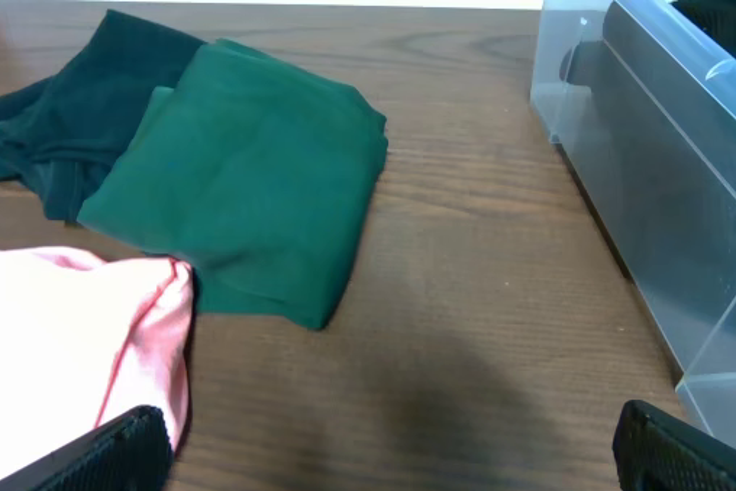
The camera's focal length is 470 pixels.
What left-right shift would put the TCP in line with the pink cloth at (49,326) (cm)? Answer in JSON. Use signs: + is right.
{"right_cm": -14}
Relative to the gripper, where exactly is the dark green cloth at (236,189): left/right, above/below, ahead/behind (cm)? Answer in JSON. Count right and down and forward as positive.
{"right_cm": -7, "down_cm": 0, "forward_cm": 16}
Determine the axial distance between the fingertips and the pink cloth at (49,326). Answer in cm. Answer in JSON.
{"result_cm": 10}
